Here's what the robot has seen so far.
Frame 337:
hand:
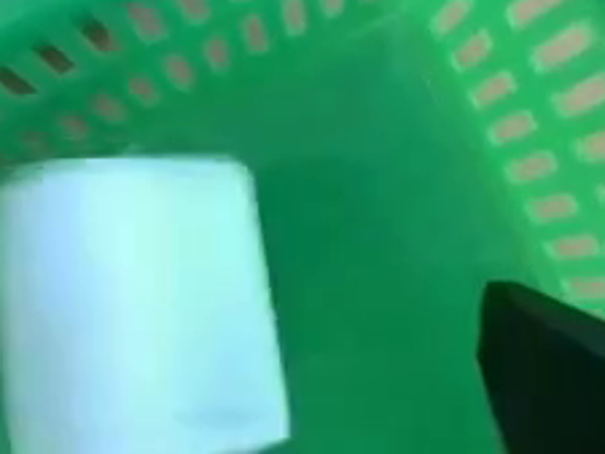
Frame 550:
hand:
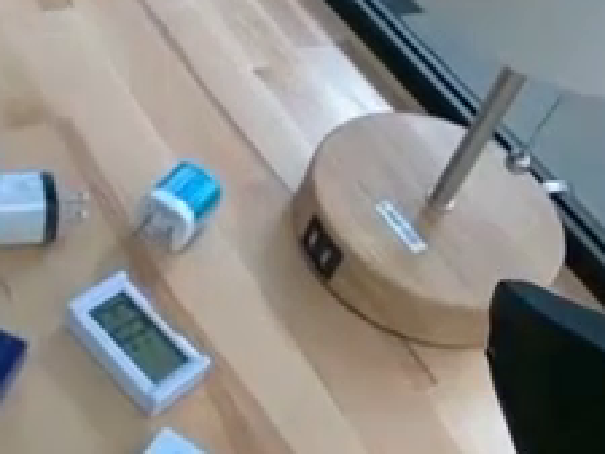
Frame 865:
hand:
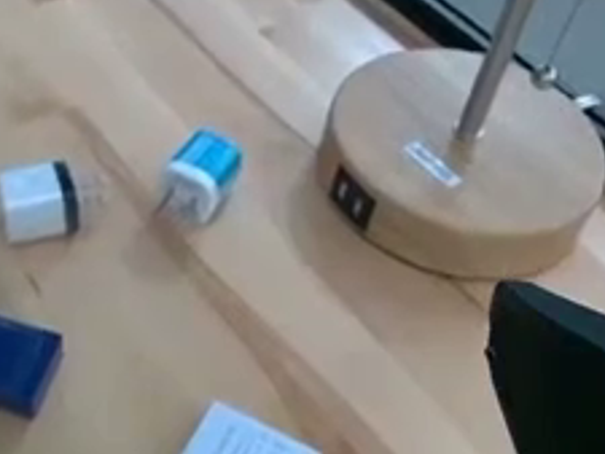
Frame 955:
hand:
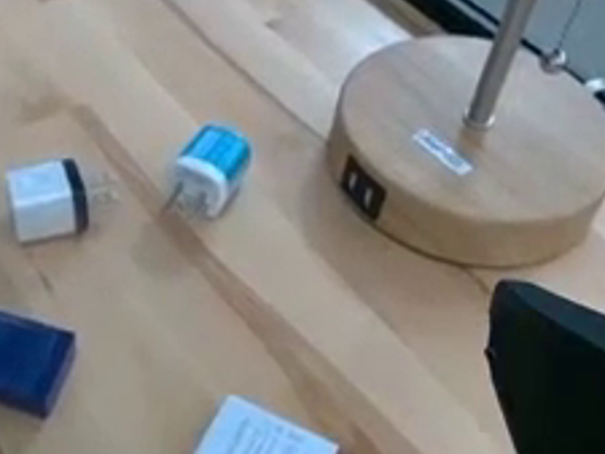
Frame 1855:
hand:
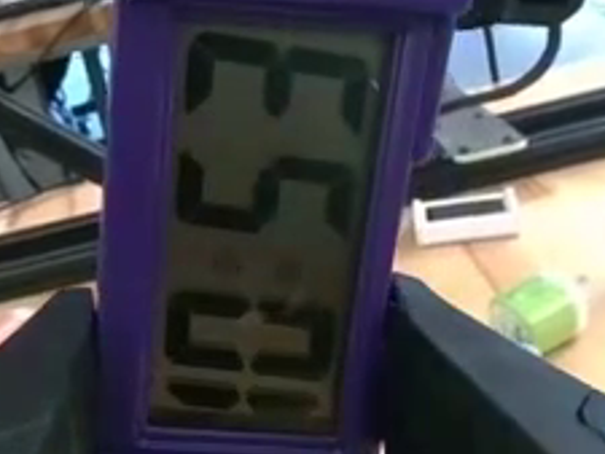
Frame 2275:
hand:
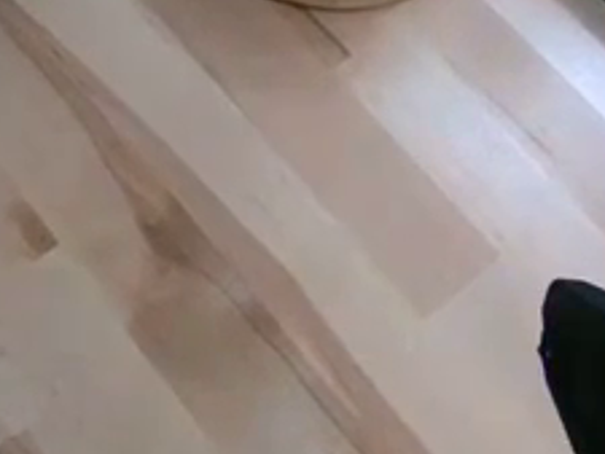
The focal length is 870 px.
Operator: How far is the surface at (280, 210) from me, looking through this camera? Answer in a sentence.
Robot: The camera is separated from the surface at (280, 210) by 32.0 cm.
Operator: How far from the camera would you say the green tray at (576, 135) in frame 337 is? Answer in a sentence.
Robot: In camera coordinates, the green tray at (576, 135) in frame 337 has a depth of 12.9 cm.
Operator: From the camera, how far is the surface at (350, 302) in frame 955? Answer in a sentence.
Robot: The z-distance from the camera to the surface at (350, 302) in frame 955 is 41.2 cm.
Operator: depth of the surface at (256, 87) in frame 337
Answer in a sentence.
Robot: From the lens, the surface at (256, 87) in frame 337 is about 15.9 cm away.
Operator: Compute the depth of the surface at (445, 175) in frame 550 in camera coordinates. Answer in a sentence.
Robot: The surface at (445, 175) in frame 550 lies at roughly 46.9 cm from the camera.
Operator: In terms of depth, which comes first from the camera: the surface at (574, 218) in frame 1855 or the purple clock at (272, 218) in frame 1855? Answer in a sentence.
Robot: For the surface at (574, 218) in frame 1855 versus the purple clock at (272, 218) in frame 1855, closer to the camera is the purple clock at (272, 218) in frame 1855.
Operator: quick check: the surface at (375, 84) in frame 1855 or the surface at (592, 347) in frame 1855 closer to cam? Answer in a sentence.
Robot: The nearer to the camera, of the surface at (375, 84) in frame 1855 and the surface at (592, 347) in frame 1855, is the surface at (375, 84) in frame 1855.
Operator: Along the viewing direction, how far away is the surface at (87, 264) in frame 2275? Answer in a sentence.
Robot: The distance from the camera to the surface at (87, 264) in frame 2275 is 28.8 cm.
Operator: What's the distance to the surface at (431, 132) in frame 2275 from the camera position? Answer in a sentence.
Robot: The range from the camera to the surface at (431, 132) in frame 2275 is 35.6 cm.
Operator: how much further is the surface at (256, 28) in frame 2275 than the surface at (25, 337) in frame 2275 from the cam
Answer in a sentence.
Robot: The surface at (256, 28) in frame 2275 sits deeper in the scene than the surface at (25, 337) in frame 2275, by 8.0 cm.
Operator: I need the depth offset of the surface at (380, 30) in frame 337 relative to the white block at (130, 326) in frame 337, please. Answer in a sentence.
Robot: Subtracting the depth of the white block at (130, 326) in frame 337 from that of the surface at (380, 30) in frame 337 gives 2.9 cm.
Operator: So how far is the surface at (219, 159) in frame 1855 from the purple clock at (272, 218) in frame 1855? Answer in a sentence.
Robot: Taking depth into account, the surface at (219, 159) in frame 1855 and the purple clock at (272, 218) in frame 1855 are 0.8 cm apart.
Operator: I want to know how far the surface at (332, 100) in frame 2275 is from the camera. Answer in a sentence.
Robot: The estimated depth of the surface at (332, 100) in frame 2275 from the camera is 34.8 cm.
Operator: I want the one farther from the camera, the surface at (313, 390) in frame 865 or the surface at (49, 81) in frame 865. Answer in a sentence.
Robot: Ranking the surface at (313, 390) in frame 865 and the surface at (49, 81) in frame 865 by depth, the farther comes out as the surface at (49, 81) in frame 865.
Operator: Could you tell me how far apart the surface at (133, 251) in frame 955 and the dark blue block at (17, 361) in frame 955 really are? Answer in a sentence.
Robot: distance from the surface at (133, 251) in frame 955 to the dark blue block at (17, 361) in frame 955 is roughly 8.7 cm
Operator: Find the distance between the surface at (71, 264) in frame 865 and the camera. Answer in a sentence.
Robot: The z-distance from the camera to the surface at (71, 264) in frame 865 is 40.0 cm.
